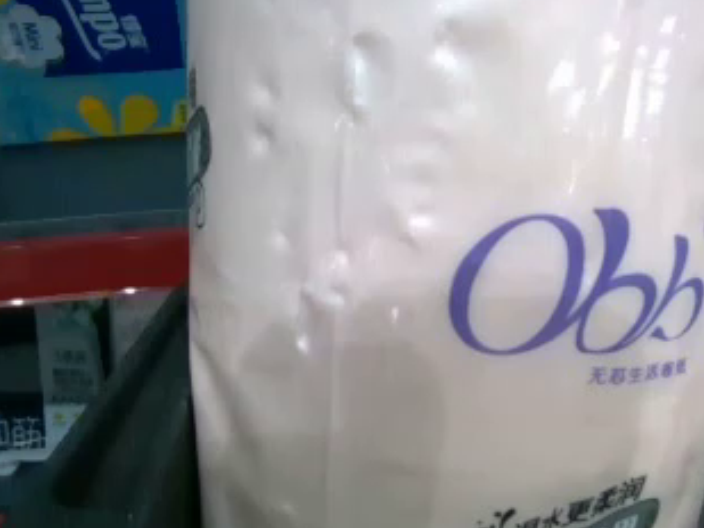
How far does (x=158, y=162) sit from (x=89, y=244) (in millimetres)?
66

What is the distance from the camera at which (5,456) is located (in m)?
0.709

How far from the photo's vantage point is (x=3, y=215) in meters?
0.416

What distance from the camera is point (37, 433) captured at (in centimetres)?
71.8

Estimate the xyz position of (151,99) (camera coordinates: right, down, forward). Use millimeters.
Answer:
(-114, -93, 435)

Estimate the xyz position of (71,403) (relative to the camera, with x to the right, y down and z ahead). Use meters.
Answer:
(-0.281, 0.142, 0.748)

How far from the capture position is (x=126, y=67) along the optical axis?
1.361 feet

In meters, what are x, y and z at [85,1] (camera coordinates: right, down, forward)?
(-0.131, -0.129, 0.379)

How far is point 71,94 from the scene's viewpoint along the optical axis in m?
0.421

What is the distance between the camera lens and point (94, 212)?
1.385ft

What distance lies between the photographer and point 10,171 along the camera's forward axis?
43.4cm

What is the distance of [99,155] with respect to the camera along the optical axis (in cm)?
44.6

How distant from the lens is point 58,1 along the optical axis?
1.234 ft
